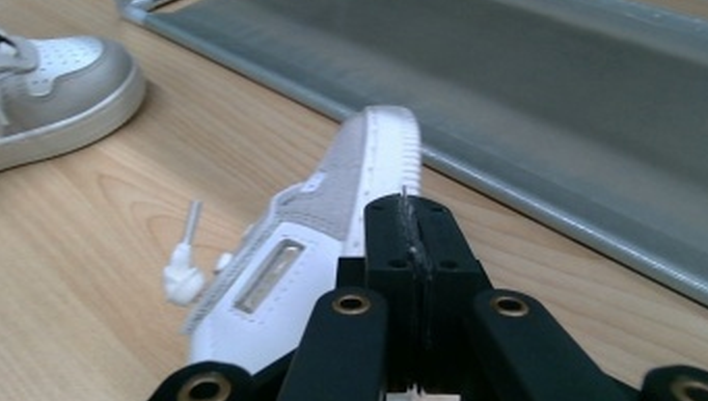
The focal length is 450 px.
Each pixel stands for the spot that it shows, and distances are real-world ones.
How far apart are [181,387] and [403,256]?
0.042 m

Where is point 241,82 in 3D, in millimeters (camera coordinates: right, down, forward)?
(-73, -77, 298)

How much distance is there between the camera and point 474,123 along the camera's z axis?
10.51 inches

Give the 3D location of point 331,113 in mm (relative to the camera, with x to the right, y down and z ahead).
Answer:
(-13, -51, 269)

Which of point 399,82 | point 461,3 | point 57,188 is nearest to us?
point 57,188

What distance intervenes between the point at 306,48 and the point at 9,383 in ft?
0.825

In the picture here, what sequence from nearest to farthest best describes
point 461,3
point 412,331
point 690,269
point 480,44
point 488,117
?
point 412,331 < point 690,269 < point 488,117 < point 480,44 < point 461,3

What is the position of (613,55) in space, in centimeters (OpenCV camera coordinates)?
(18.1, -10.1, 31.3)

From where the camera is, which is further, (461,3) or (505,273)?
(461,3)

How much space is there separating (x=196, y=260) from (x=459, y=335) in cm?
15.4

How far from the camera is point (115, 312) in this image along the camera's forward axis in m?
0.185

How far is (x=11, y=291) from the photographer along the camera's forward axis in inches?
7.56

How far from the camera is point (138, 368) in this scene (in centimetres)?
16.9

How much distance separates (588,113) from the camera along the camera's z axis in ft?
0.893

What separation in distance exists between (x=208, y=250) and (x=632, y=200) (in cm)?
21.0

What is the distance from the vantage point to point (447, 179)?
0.238 m

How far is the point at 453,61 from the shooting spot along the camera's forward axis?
31.1cm

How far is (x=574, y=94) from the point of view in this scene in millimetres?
285

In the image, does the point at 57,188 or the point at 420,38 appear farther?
the point at 420,38

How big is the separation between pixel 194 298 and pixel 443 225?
13.2 centimetres

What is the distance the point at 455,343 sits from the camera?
7.8cm

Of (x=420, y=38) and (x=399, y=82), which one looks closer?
(x=399, y=82)

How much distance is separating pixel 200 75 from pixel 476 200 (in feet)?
0.648
